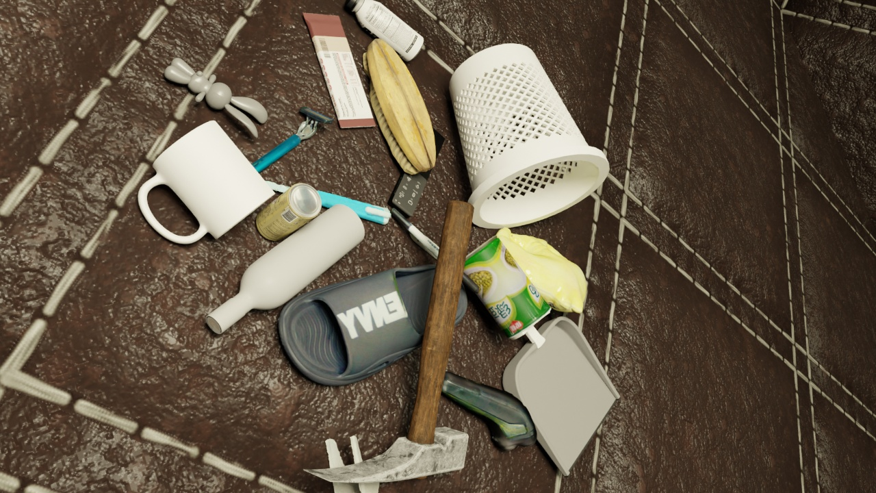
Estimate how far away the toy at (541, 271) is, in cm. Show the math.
Edge pixels: (508, 228), (574, 312)
Real size across the line of sight: about 15.3 cm
Size in the image = sqrt((574 - 508)^2 + (312 - 228)^2) = 107 px
Focal length: about 630 px
Depth = focal length * real size / size in the image = 630 * 15.3 / 107 = 90.1 cm
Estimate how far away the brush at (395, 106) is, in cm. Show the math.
Edge pixels: (373, 40), (426, 171)
Real size across the line of sight: about 18.6 cm
Size in the image = sqrt((426 - 373)^2 + (171 - 40)^2) = 141 px
Depth = focal length * real size / size in the image = 630 * 18.6 / 141 = 83.1 cm
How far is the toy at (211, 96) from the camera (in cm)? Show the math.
Edge pixels: (170, 63), (265, 122)
Real size across the line of sight: about 12.0 cm
Size in the image = sqrt((265 - 170)^2 + (122 - 63)^2) = 112 px
Depth = focal length * real size / size in the image = 630 * 12.0 / 112 = 67.5 cm
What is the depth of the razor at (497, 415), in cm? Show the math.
Edge pixels: (449, 372), (527, 445)
Real size across the line of sight: about 13.3 cm
Size in the image = sqrt((527 - 449)^2 + (445 - 372)^2) = 107 px
Depth = focal length * real size / size in the image = 630 * 13.3 / 107 = 78.3 cm
